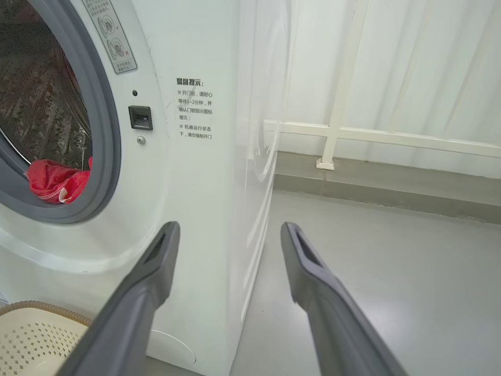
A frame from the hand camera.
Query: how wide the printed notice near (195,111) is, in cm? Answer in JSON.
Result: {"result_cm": 3.3}
